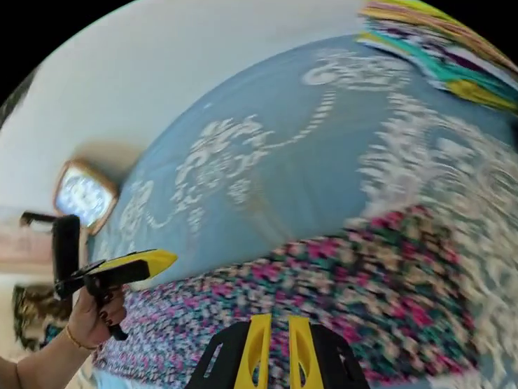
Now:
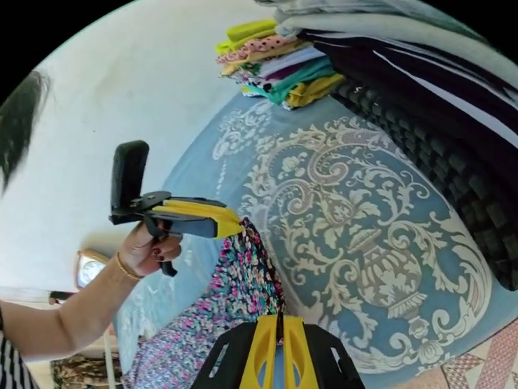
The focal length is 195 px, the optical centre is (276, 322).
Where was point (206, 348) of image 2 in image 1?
hidden
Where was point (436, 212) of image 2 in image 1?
out of view
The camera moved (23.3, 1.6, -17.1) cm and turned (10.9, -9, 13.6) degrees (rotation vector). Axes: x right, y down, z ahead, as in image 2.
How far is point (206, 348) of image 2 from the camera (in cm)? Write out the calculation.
Match in image 1: hidden, so can't triangulate
Depth ≈ 50.4 cm
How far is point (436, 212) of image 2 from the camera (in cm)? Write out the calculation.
Match in image 1: out of view, so can't triangulate
Depth ≈ 20.2 cm
